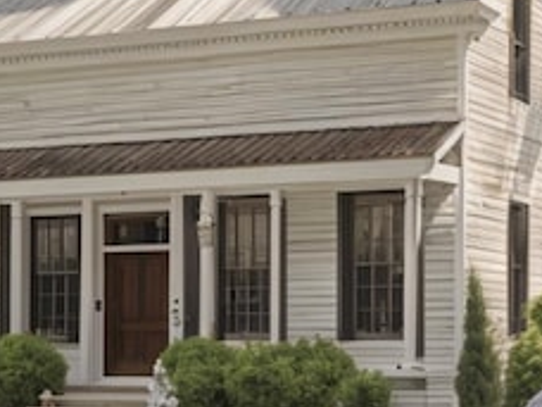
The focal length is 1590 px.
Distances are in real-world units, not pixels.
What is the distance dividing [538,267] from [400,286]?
3.24 meters

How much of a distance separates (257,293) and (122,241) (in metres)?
2.44

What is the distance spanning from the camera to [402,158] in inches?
734

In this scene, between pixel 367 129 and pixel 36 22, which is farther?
pixel 36 22

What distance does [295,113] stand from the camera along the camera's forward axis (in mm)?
20995

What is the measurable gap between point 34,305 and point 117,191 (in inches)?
116

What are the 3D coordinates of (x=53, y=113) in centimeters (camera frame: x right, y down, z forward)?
(-310, -129, 2299)

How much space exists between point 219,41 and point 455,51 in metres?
3.34

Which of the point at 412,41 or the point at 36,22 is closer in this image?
the point at 412,41

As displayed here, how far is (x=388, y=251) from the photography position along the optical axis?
20.3 meters

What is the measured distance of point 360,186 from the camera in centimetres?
2028

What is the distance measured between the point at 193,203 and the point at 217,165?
1.51 metres

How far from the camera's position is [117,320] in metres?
22.3

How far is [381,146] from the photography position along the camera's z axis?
19.3 metres

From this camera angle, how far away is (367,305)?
2044cm

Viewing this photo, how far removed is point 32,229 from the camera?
75.3ft

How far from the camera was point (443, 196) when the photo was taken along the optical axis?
1987 cm

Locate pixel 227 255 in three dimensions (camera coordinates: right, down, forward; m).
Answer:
(-0.58, 0.69, 21.20)

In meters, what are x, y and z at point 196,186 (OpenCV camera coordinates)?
(-0.94, -0.21, 20.19)

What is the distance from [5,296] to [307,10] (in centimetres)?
604
